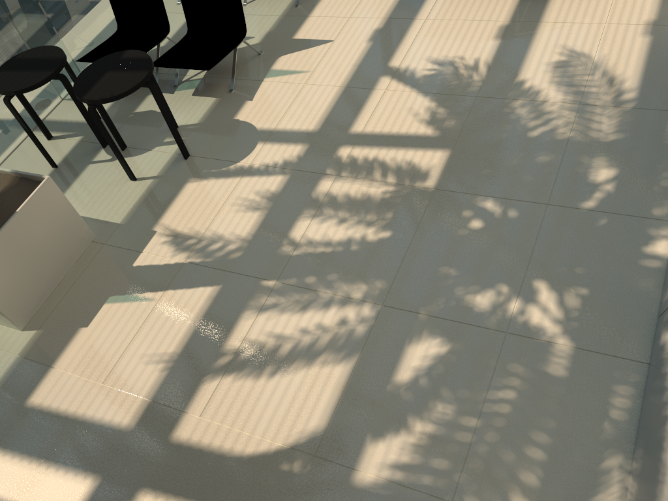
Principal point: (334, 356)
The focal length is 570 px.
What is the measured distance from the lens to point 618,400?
10.3ft

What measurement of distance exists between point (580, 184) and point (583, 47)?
1.69m

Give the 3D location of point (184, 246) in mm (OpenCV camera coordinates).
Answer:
(-1177, -864, 4492)

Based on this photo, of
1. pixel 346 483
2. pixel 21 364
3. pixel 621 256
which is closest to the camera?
pixel 346 483

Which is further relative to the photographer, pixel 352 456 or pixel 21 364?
pixel 21 364

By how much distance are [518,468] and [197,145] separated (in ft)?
13.1

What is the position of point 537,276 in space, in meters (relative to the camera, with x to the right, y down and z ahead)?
(1.32, -0.52, 3.69)

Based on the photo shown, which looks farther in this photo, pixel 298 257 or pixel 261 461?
pixel 298 257

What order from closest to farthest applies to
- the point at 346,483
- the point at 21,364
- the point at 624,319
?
1. the point at 346,483
2. the point at 624,319
3. the point at 21,364

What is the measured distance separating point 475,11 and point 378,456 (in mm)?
4632

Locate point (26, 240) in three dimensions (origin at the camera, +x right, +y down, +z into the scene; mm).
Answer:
(-2262, -853, 4184)

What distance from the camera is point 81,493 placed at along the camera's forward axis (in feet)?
11.4

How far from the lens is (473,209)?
4.11 m

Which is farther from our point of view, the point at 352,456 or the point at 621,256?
the point at 621,256

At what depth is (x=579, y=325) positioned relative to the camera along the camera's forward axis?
3442 millimetres

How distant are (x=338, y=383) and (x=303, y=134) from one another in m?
2.55

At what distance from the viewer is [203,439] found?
3.52 meters

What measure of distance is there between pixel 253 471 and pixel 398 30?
4594mm

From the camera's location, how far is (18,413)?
391 cm

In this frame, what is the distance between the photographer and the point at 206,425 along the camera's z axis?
357 cm

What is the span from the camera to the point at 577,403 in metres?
3.18

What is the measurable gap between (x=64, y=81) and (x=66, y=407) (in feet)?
9.66

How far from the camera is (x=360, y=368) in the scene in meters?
3.58
